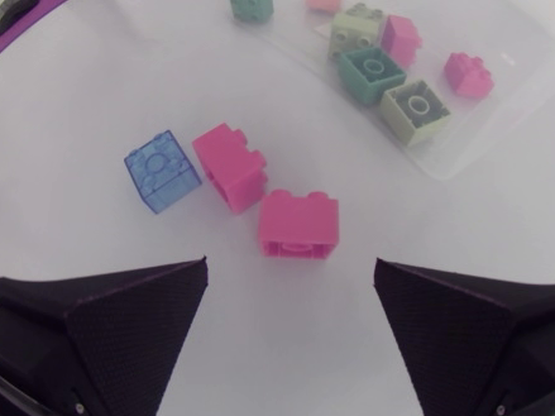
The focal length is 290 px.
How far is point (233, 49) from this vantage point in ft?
0.652

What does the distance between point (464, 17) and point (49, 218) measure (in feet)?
1.515

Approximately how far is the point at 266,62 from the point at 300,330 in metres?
0.177

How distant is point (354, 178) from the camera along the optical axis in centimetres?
15.4

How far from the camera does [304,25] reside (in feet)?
0.689

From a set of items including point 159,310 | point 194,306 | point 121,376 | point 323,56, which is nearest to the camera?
point 121,376

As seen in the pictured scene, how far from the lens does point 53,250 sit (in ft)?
0.455

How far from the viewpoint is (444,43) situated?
209mm

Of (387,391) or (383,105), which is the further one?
(383,105)

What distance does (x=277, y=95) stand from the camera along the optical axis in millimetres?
178

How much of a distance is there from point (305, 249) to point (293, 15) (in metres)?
0.211

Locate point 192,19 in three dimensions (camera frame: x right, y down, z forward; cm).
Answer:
(-8.3, -17.6, 22.1)

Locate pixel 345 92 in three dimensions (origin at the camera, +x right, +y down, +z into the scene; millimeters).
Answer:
(45, -77, 179)

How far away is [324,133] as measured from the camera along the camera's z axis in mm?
166

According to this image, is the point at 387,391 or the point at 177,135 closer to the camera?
the point at 387,391

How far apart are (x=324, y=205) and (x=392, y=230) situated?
51 millimetres

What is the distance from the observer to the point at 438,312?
6.3 cm
